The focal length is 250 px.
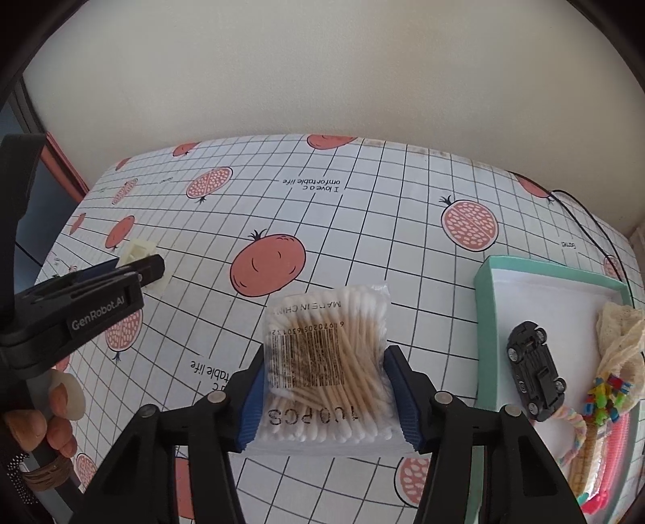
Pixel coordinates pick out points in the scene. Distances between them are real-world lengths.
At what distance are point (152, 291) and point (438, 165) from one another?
1.167ft

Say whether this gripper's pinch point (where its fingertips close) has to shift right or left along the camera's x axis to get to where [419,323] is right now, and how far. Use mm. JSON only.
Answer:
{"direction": "right", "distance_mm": 67}

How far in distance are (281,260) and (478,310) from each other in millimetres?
169

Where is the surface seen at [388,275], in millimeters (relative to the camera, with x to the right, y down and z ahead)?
(49, -7, 194)

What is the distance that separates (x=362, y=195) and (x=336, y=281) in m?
0.10

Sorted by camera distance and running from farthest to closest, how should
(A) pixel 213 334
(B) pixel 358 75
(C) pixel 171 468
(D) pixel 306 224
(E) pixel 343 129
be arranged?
(E) pixel 343 129, (B) pixel 358 75, (D) pixel 306 224, (A) pixel 213 334, (C) pixel 171 468

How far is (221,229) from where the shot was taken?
9.53 inches

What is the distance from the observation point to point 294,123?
364 millimetres

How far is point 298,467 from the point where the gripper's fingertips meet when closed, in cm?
9.0

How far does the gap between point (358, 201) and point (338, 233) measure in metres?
0.04

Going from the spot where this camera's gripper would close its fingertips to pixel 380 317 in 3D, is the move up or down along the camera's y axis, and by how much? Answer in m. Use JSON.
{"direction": "up", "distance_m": 0.022}

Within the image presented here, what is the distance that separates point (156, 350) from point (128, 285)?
0.422 ft

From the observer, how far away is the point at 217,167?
305 millimetres

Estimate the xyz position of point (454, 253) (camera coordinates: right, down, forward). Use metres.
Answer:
(0.112, -0.028, 0.197)

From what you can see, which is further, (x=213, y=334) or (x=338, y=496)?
(x=213, y=334)

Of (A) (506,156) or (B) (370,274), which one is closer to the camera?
(B) (370,274)

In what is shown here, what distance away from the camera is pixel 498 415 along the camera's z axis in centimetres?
6.1

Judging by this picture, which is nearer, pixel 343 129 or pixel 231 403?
pixel 231 403

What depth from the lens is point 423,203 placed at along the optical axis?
22.7 cm

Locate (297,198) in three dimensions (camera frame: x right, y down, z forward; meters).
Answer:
(-0.031, -0.090, 0.248)

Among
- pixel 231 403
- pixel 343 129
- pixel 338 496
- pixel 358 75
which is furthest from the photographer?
pixel 343 129

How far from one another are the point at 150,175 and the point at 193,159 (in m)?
0.11

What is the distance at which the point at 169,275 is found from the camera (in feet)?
0.73

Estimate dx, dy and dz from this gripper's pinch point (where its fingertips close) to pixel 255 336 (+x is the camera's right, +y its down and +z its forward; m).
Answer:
(-0.057, 0.003, 0.055)

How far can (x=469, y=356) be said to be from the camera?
0.512 feet

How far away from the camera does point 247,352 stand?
0.18m

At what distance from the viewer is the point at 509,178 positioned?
0.769ft
